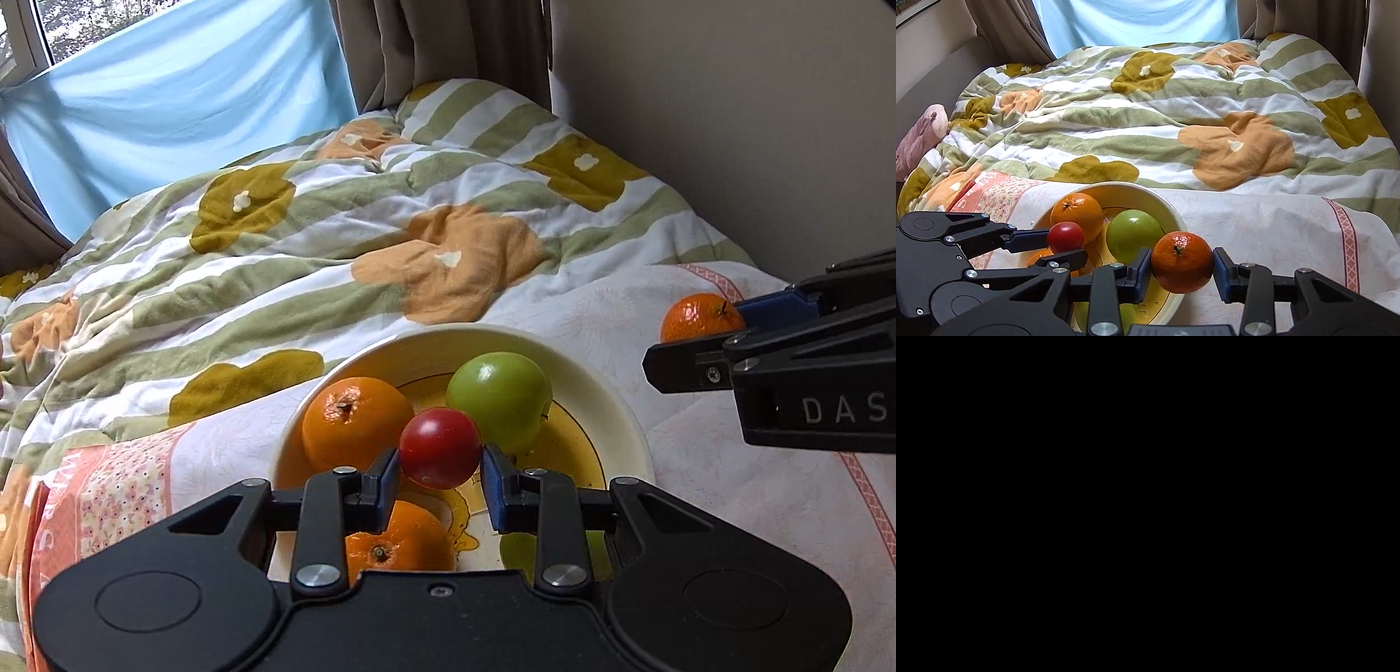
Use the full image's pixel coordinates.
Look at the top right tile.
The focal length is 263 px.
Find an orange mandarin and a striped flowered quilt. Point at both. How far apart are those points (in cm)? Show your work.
Orange mandarin: at (1182, 262), depth ≈ 12.2 cm
Striped flowered quilt: at (1176, 116), depth ≈ 71.8 cm
Gap in the image plane ≈ 24.4 cm
Depth gap = 71.8 - 12.2 = 59.6 cm
Total distance = √(gap in the image plane² + depth gap²) = √(24.4² + 59.6²) = 64.4 cm
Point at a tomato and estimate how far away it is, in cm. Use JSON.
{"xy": [1066, 237], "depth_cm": 19.6}
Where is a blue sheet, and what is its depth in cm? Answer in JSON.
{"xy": [1134, 11], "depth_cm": 116.5}
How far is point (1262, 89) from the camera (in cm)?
68.4
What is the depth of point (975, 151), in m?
0.819
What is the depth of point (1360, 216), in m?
0.269
